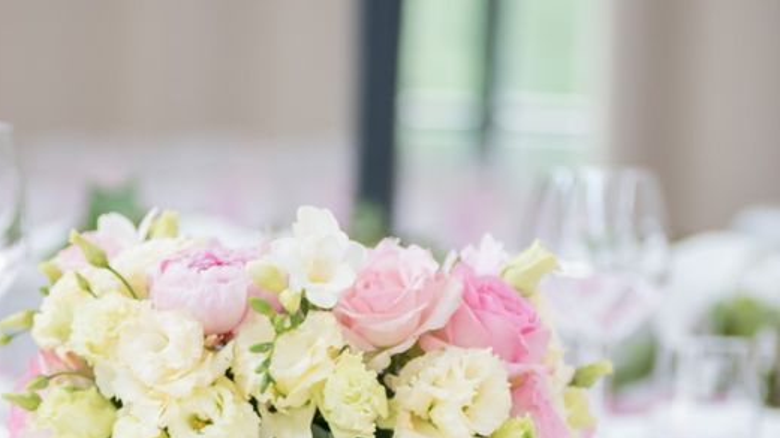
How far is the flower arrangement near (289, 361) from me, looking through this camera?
145 centimeters.
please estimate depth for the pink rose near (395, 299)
146 centimeters.
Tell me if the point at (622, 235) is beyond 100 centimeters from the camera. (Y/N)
Y.
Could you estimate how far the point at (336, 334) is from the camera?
145 centimeters.
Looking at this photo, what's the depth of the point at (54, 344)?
152 centimeters.
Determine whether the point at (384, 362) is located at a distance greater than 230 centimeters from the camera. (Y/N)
N.
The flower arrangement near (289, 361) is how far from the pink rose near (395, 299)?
7 centimeters.
